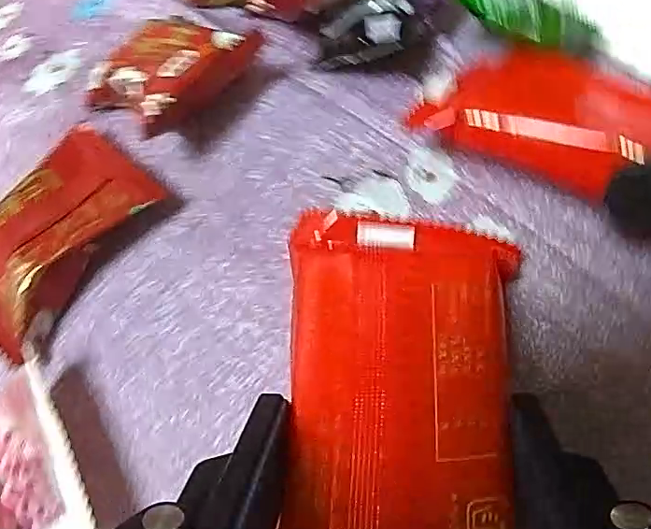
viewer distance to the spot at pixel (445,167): 0.192 meters
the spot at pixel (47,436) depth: 0.148 meters
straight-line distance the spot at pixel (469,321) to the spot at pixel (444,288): 0.010 meters
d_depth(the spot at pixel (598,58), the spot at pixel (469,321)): 0.064 meters
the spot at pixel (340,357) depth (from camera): 0.124 meters
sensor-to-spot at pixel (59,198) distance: 0.186 meters
